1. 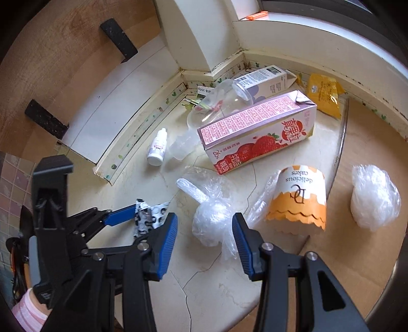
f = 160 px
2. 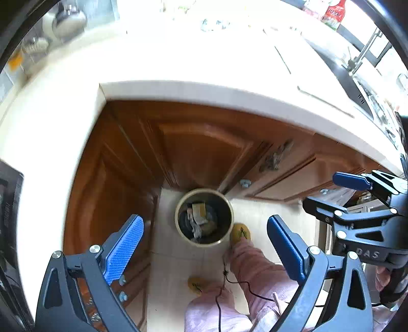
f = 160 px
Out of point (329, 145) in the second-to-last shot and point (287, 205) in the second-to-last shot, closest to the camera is point (287, 205) in the second-to-last shot.
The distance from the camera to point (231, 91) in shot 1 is 0.196 m.
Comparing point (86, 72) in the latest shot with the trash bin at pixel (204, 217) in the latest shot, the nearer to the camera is point (86, 72) in the latest shot.
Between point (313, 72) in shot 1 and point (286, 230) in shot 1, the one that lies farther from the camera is point (313, 72) in shot 1.
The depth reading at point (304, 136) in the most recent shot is 0.218 m.
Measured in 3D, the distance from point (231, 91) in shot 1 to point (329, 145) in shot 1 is 0.151 m.
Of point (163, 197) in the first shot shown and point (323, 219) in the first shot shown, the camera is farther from point (163, 197) in the first shot shown.
